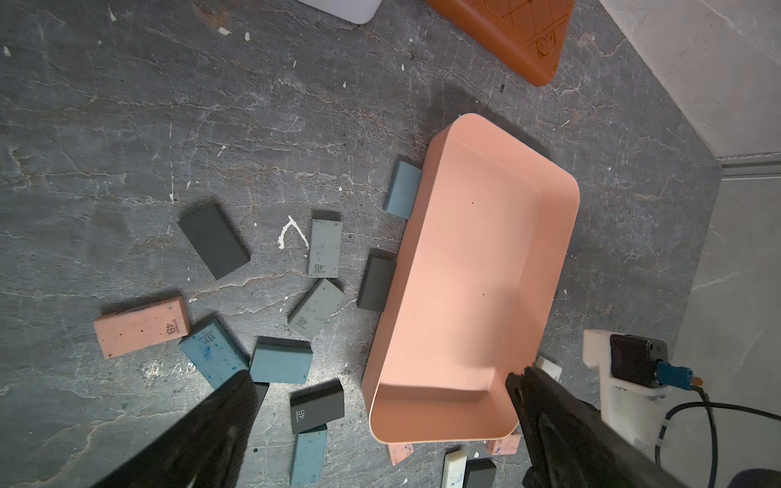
Gripper-to-black eraser at (318, 402) alignment offset, please. I need it in cm. Positive means right and down.
=> -5.9, +13.3
The salmon-pink storage box at (492, 221): how far in front of the fingers, along the direction the hand points (cm)?
=> 20.6
What vertical correction in the tool frame aligns the tool tip with the white eraser at (454, 468) (cm)? Positive means down.
=> +26.3
Need depth of the white eraser at (454, 468) from the camera. I need it in cm.
=> 30.0
Looking down the gripper's axis, how far ahead of the tips is the blue eraser at (207, 346) (cm)?
=> 7.5
How far do I shift left or right to line up with the white eraser at (454, 468) (cm)? Count right as positive.
=> +7.1
Would the black eraser at (318, 402) remain out ahead of the end effector after it moves 4 centimeters forward?
=> yes
Looking at this frame, should the TCP go left to align with the blue eraser at (207, 346)?
=> yes
